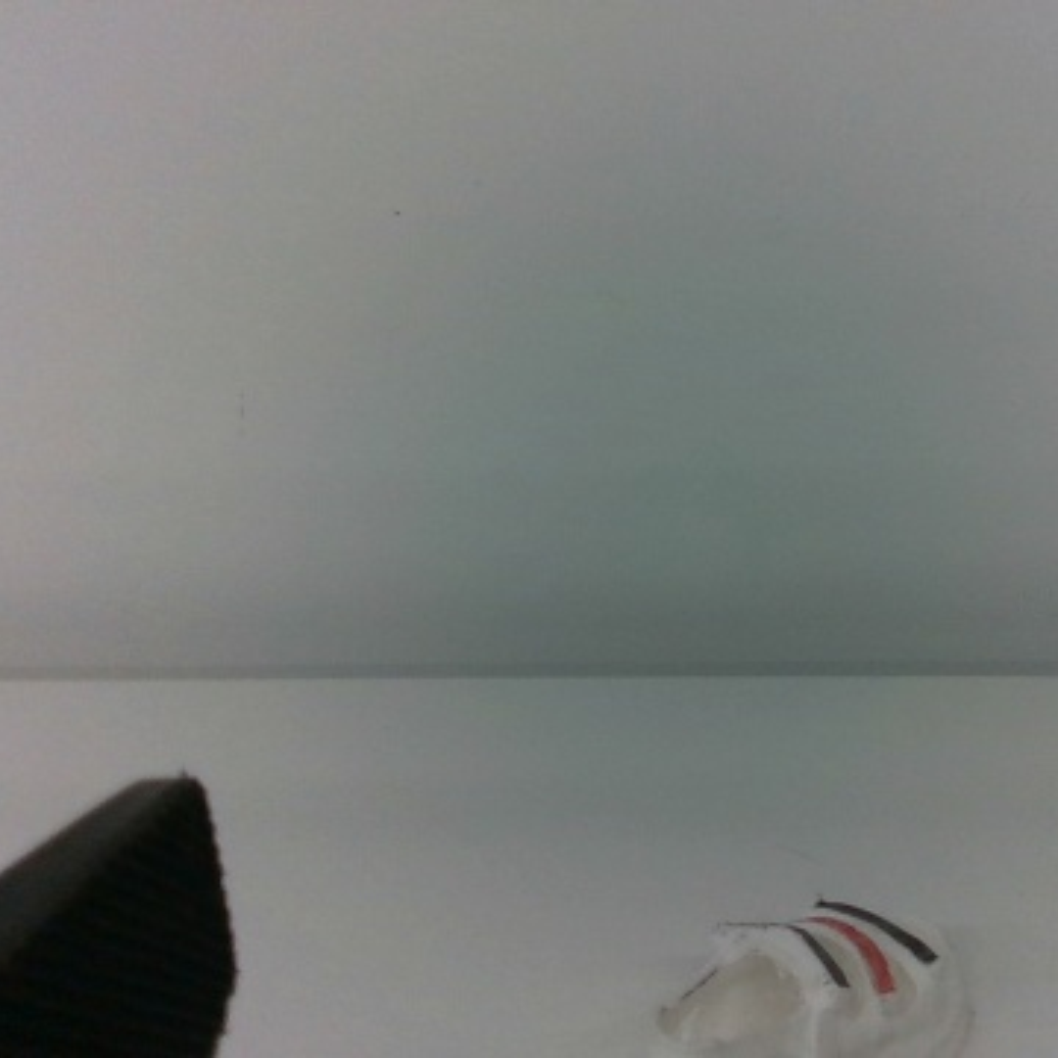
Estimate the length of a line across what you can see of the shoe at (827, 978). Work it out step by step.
Real span ≈ 8.4 cm
Edges: (697, 978), (962, 978)
Span in pixels = 962 - 697 = 265 px
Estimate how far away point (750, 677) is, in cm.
64.8
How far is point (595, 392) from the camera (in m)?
0.65
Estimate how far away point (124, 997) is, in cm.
9.9
